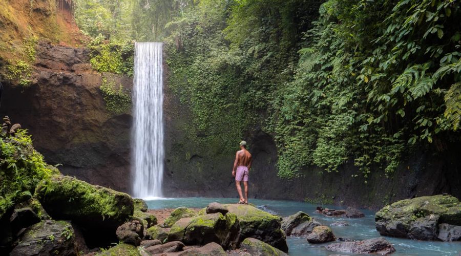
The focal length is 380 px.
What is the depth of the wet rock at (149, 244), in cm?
578.9
